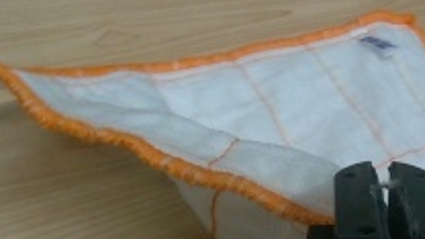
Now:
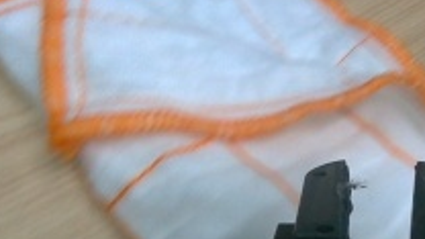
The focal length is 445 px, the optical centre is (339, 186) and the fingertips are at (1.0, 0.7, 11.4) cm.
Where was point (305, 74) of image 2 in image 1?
out of view
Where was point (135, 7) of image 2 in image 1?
[328, 57]
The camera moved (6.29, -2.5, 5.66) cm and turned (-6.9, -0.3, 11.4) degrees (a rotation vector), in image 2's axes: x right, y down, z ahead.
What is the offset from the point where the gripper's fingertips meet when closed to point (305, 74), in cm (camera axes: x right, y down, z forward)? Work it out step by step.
Match in image 1: out of view, so can't triangulate
Estimated depth ≈ 17.6 cm
Right of the camera = (x - centre x) × depth / focal length = (305 - 339) × 17.6 / 445 = -1.3 cm
Down from the camera = (y - centre y) × depth / focal length = (74 - 186) × 17.6 / 445 = -4.4 cm
From the fingertips = (right, down, depth) - fingertips = (-1.3, -4.4, 17.6) - (1.0, 0.7, 11.4) = (-2.3, -5.1, 6.2) cm
If I closed now, would that point be between the fingertips? no
